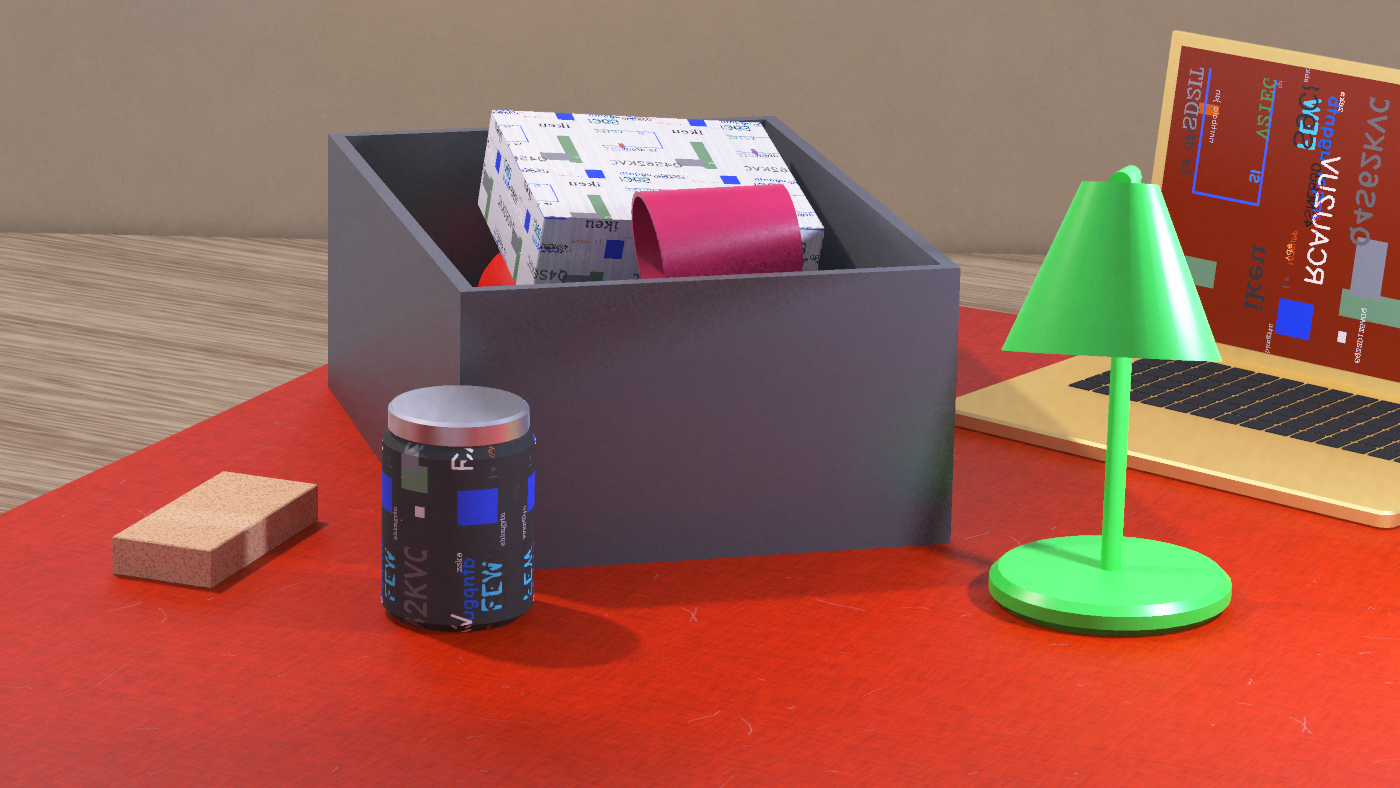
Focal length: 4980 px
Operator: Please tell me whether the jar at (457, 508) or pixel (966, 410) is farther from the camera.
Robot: Looking at the jar at (457, 508) and pixel (966, 410), the one further back is pixel (966, 410).
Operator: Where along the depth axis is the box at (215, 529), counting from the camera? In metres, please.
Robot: The camera sees the box at (215, 529) at a depth of 2.89 metres.
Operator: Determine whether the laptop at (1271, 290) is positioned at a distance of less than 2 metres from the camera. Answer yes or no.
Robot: no
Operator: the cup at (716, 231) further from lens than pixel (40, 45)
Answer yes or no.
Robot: no
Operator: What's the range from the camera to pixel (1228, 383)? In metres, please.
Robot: The range from the camera to pixel (1228, 383) is 3.27 metres.
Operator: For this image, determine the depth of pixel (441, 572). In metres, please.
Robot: Pixel (441, 572) has a depth from the camera of 2.78 metres.
